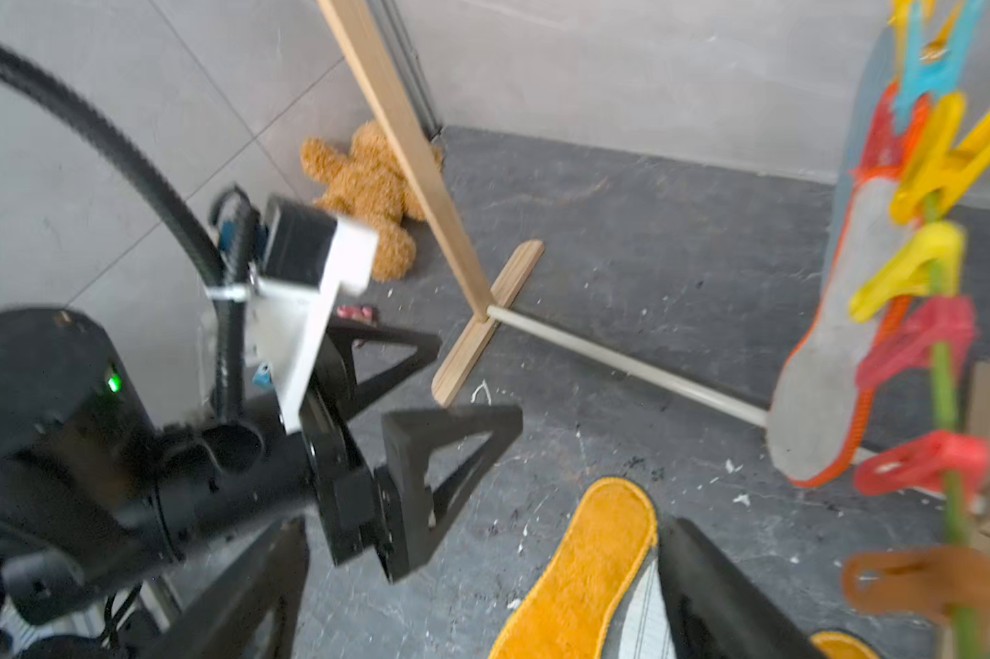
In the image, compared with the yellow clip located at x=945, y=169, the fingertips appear lower.
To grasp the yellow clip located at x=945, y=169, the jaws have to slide right.
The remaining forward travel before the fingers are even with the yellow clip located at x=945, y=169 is 5 inches.
